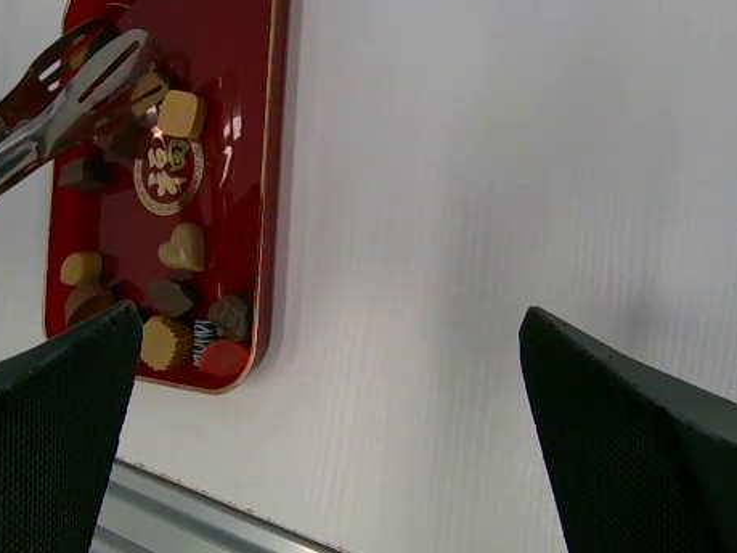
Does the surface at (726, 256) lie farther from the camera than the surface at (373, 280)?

no

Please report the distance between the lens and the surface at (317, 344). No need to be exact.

31 cm

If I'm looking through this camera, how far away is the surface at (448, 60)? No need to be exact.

28 cm

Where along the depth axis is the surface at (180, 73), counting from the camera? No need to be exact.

36 cm

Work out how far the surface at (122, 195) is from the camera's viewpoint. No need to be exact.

38 cm

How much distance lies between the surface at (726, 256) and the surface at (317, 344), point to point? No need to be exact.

18 cm

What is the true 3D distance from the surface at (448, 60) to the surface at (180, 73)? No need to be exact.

16 cm

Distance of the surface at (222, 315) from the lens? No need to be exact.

32 cm

